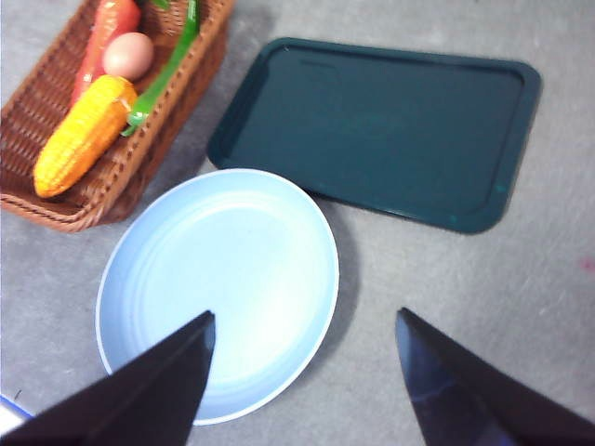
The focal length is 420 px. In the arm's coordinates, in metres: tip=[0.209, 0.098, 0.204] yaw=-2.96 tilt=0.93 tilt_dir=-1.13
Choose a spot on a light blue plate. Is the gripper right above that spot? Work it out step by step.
Light blue plate: at (236, 243)
Where the gripper would land: (392, 399)
Error right in the picture ≈ -0.118 m
Error up in the picture ≈ 0.124 m
Picture right, in the arm's axes = (cos(yaw), sin(yaw)) = (cos(-2.96), sin(-2.96)) = (-0.984, -0.181)
Picture up, in the arm's axes = (-sin(yaw), cos(yaw)) = (0.181, -0.984)
Move = error right × picture right + error up × picture up = -0.118 × (-0.984, -0.181) + 0.124 × (0.181, -0.984) = (0.139, -0.101) m
Goal = tip + move = (0.209, 0.098) + (0.139, -0.101) = (0.348, -0.003) m
Length of the move = √(0.139² + (-0.101)²) = 0.172 m
Lined up (within 0.02 m)? 0.172 ≥ 0.02, so no
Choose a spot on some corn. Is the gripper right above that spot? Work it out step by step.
Corn: at (91, 125)
Where the gripper would land: (392, 399)
Error right in the picture ≈ -0.246 m
Error up in the picture ≈ 0.233 m
Picture right, in the arm's axes = (cos(yaw), sin(yaw)) = (cos(-2.96), sin(-2.96)) = (-0.984, -0.181)
Picture up, in the arm's axes = (-sin(yaw), cos(yaw)) = (0.181, -0.984)
Move = error right × picture right + error up × picture up = -0.246 × (-0.984, -0.181) + 0.233 × (0.181, -0.984) = (0.284, -0.185) m
Goal = tip + move = (0.209, 0.098) + (0.284, -0.185) = (0.493, -0.087) m
Length of the move = √(0.284² + (-0.185)²) = 0.339 m
Lined up (within 0.02 m)? 0.339 ≥ 0.02, so no
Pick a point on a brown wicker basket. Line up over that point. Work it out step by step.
Brown wicker basket: at (108, 192)
Where the gripper would land: (392, 399)
Error right in the picture ≈ -0.200 m
Error up in the picture ≈ 0.149 m
Picture right, in the arm's axes = (cos(yaw), sin(yaw)) = (cos(-2.96), sin(-2.96)) = (-0.984, -0.181)
Picture up, in the arm's axes = (-sin(yaw), cos(yaw)) = (0.181, -0.984)
Move = error right × picture right + error up × picture up = -0.200 × (-0.984, -0.181) + 0.149 × (0.181, -0.984) = (0.224, -0.110) m
Goal = tip + move = (0.209, 0.098) + (0.224, -0.110) = (0.433, -0.012) m
Length of the move = √(0.224² + (-0.110)²) = 0.250 m
Lined up before the move (within 0.02 m)? 0.250 ≥ 0.02, so no
